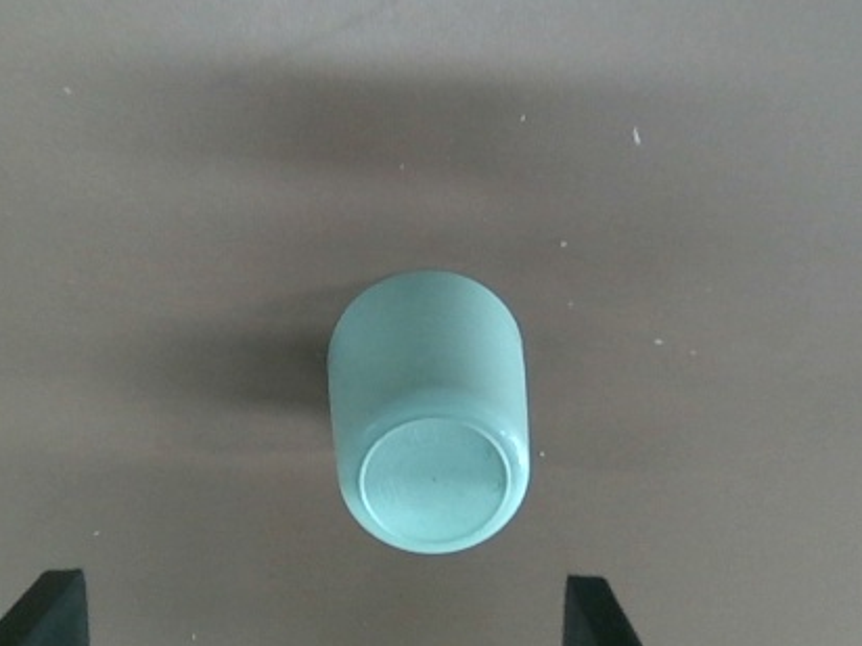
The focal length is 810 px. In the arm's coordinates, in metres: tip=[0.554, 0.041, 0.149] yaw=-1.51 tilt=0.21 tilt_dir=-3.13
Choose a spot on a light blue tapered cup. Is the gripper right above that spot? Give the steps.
Light blue tapered cup: at (427, 375)
Where the gripper would land: (351, 416)
Gap right in the picture ~ 0.023 m
Gap up in the picture ~ 0.011 m
Picture right, in the arm's axes = (cos(yaw), sin(yaw)) = (cos(-1.51), sin(-1.51)) = (0.061, -0.998)
Picture up, in the arm's axes = (-sin(yaw), cos(yaw)) = (0.998, 0.061)
Move = gap right * picture right + gap up * picture up = 0.023 * (0.061, -0.998) + 0.011 * (0.998, 0.061) = (0.012, -0.022) m
New position = tip + move = (0.554, 0.041) + (0.012, -0.022) = (0.566, 0.019) m
Length of the move = sqrt(0.012**2 + (-0.022)**2) = 0.025 m
Lined up (within 0.02 m)? 0.025 >= 0.02, so no
